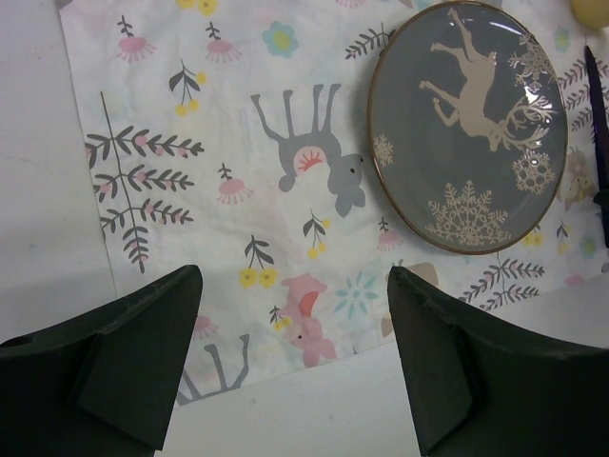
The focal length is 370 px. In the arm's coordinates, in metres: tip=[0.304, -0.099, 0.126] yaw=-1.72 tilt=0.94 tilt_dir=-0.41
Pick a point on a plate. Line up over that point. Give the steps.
Plate: at (468, 118)
Going straight down, the gripper lands at: (242, 257)
Error right in the picture: about 0.198 m
Error up in the picture: about 0.117 m
Picture right, in the arm's axes = (cos(yaw), sin(yaw)) = (cos(-1.72), sin(-1.72)) = (-0.149, -0.989)
Picture up, in the arm's axes = (-sin(yaw), cos(yaw)) = (0.989, -0.149)
Move = error right * picture right + error up * picture up = 0.198 * (-0.149, -0.989) + 0.117 * (0.989, -0.149) = (0.086, -0.213) m
New position = tip + move = (0.304, -0.099) + (0.086, -0.213) = (0.390, -0.312) m
Distance to move = sqrt(0.086^2 + (-0.213)^2) = 0.230 m
Lined up before the move (within 0.02 m)? 0.230 >= 0.02, so no
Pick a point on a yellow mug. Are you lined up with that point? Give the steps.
Yellow mug: at (591, 18)
Going straight down, the gripper lands at: (242, 257)
Error right in the picture: about 0.346 m
Error up in the picture: about 0.229 m
Picture right, in the arm's axes = (cos(yaw), sin(yaw)) = (cos(-1.72), sin(-1.72)) = (-0.149, -0.989)
Picture up, in the arm's axes = (-sin(yaw), cos(yaw)) = (0.989, -0.149)
Move = error right * picture right + error up * picture up = 0.346 * (-0.149, -0.989) + 0.229 * (0.989, -0.149) = (0.175, -0.376) m
New position = tip + move = (0.304, -0.099) + (0.175, -0.376) = (0.479, -0.475) m
Distance to move = sqrt(0.175^2 + (-0.376)^2) = 0.415 m
Lined up (within 0.02 m)? 0.415 >= 0.02, so no
